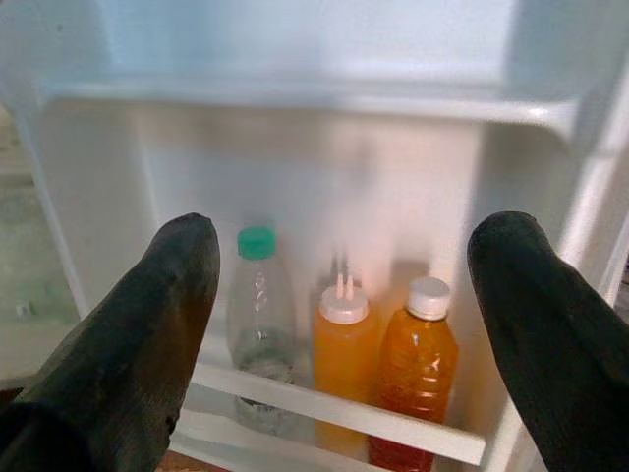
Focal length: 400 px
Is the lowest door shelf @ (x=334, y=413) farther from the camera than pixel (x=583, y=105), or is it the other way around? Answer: the lowest door shelf @ (x=334, y=413)
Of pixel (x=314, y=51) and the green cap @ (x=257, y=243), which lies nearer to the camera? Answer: pixel (x=314, y=51)
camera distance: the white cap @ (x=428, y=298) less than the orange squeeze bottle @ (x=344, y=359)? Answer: yes
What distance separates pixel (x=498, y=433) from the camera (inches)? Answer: approx. 8.8 in
